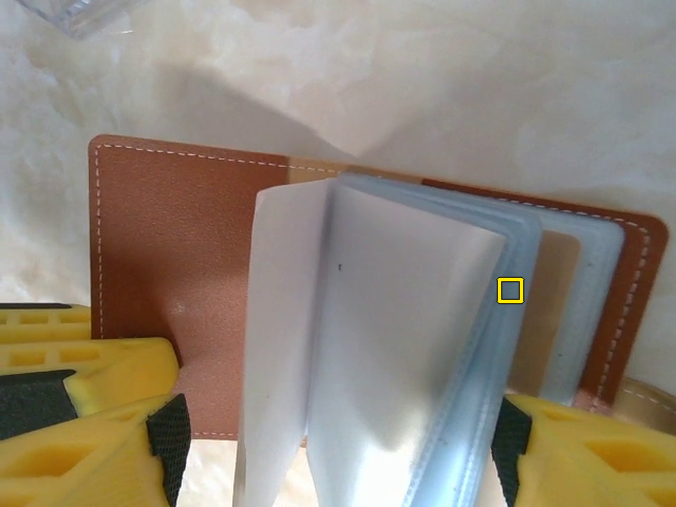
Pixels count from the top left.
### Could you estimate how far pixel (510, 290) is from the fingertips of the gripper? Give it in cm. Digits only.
4.6

